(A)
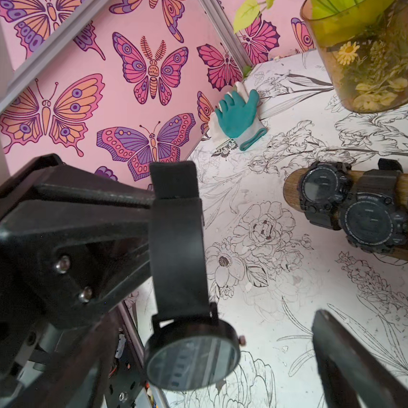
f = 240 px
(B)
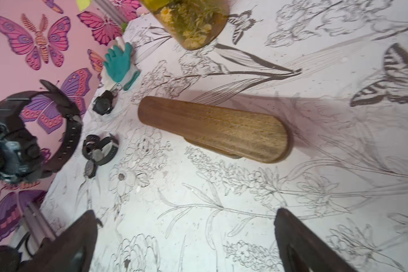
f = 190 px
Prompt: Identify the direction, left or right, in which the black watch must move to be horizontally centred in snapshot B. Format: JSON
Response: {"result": "right"}

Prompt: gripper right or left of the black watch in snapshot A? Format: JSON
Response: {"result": "left"}

